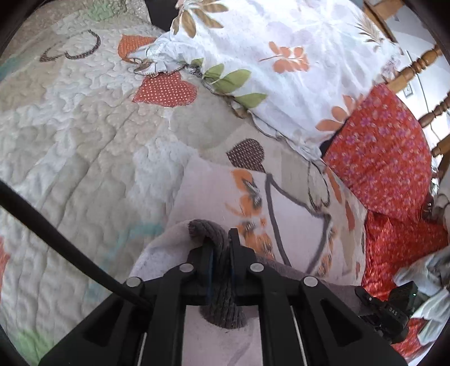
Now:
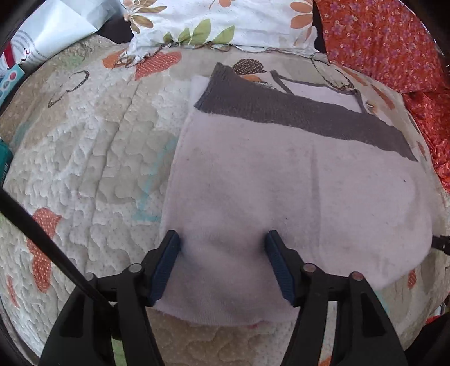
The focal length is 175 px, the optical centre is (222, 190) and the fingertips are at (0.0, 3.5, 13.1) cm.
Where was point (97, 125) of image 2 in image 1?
[66, 152]
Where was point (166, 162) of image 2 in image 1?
[124, 253]
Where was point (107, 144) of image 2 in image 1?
[70, 189]
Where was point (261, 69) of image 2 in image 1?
[260, 162]
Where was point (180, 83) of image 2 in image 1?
[174, 143]
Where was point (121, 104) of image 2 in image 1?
[102, 133]
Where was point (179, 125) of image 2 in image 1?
[150, 208]
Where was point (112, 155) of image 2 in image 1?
[71, 209]
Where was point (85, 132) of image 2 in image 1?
[51, 153]
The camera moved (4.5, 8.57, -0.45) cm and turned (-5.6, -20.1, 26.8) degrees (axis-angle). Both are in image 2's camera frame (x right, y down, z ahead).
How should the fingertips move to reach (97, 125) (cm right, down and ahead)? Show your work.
Match in image 1: (66, 152)
Lens distortion: too large to triangulate
Depth by eye ≈ 15.8 cm
Right of the camera ≈ -14.9 cm
Down from the camera ≈ -7.7 cm
From the fingertips = (right, down, depth) - fingertips = (-14.9, -7.7, 15.8) - (0.0, 3.5, 13.1) = (-14.9, -11.2, 2.7) cm
Is that point where the fingertips would close? no
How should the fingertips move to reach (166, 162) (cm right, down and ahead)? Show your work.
Match in image 1: (124, 253)
Lens distortion: too large to triangulate
Depth by eye ≈ 15.1 cm
Right of the camera ≈ -5.1 cm
Down from the camera ≈ -2.5 cm
From the fingertips = (right, down, depth) - fingertips = (-5.1, -2.5, 15.1) - (0.0, 3.5, 13.1) = (-5.1, -6.0, 2.0) cm
Is that point where the fingertips would close? no
